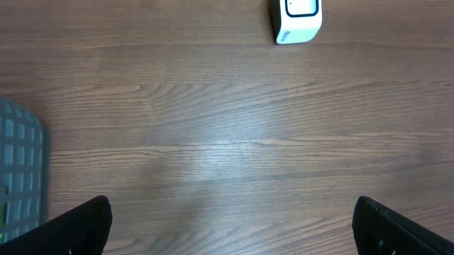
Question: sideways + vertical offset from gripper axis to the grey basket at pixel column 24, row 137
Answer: left by 29.1 cm and down by 8.4 cm

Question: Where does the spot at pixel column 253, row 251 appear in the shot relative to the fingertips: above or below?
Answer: below

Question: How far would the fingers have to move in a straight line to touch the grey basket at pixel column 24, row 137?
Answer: 37.2 cm

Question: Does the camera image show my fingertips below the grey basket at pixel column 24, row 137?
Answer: yes

